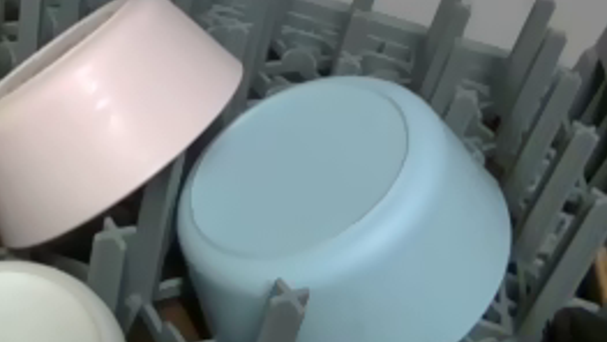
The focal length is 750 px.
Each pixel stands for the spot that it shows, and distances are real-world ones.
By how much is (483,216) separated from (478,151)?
20.3cm

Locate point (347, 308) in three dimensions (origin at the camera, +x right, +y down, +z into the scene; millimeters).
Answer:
(12, 40, 235)

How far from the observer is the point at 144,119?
0.805ft

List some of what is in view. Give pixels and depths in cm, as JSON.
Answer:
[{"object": "blue bowl", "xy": [354, 236], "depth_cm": 23.4}]

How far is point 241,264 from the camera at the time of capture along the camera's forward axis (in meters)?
0.24

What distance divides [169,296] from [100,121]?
0.10 meters

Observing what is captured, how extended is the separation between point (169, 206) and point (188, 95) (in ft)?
0.13

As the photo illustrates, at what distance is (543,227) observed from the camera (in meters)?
0.38

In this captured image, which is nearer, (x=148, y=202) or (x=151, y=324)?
(x=148, y=202)

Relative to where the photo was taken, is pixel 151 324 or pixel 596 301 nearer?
pixel 151 324

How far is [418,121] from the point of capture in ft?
0.85

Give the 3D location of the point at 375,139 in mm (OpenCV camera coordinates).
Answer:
(23, -11, 258)

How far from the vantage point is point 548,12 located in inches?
19.03

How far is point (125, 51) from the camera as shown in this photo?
0.813 ft

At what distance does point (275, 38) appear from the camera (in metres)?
0.52

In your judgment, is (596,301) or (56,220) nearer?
(56,220)

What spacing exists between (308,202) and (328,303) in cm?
3.3

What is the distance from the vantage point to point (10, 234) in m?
0.26
